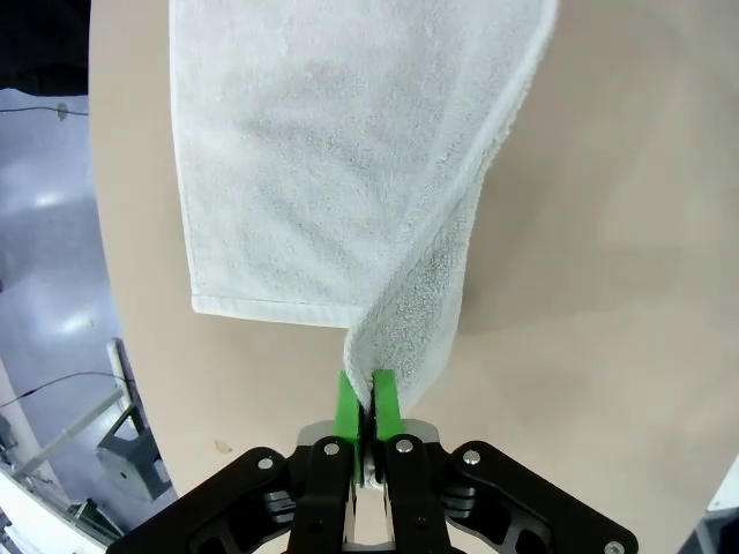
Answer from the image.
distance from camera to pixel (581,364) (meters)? 0.259 m.
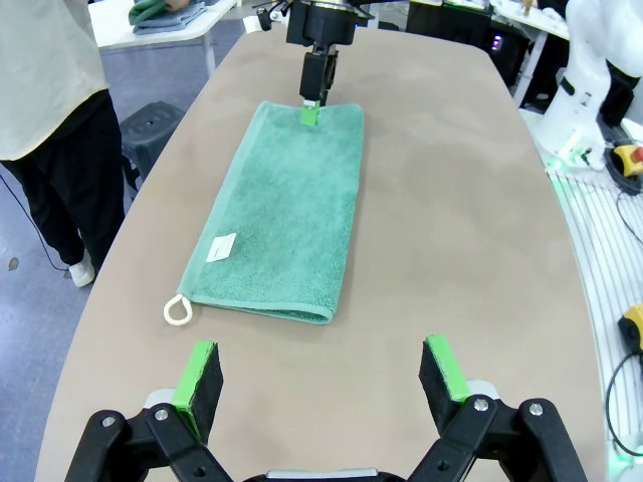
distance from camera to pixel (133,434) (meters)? 0.083 m.
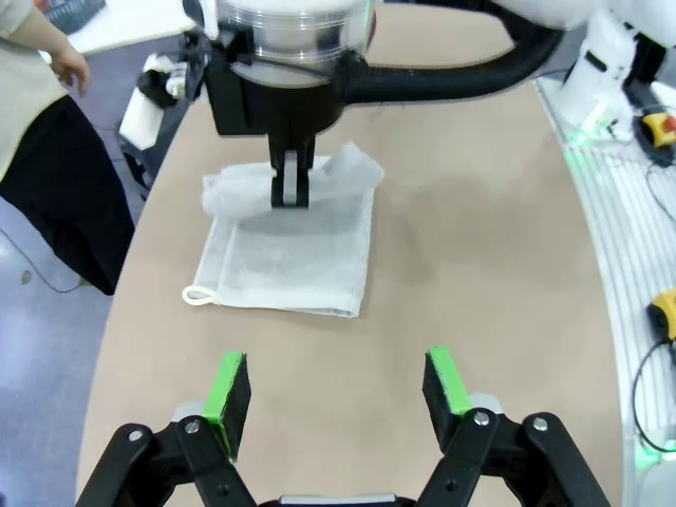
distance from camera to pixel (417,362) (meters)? 0.362 m.
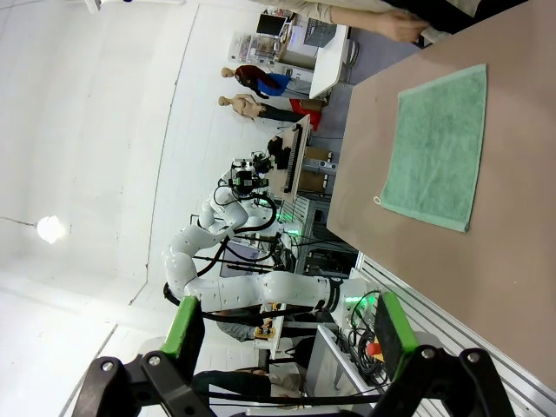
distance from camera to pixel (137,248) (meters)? 5.173 m.
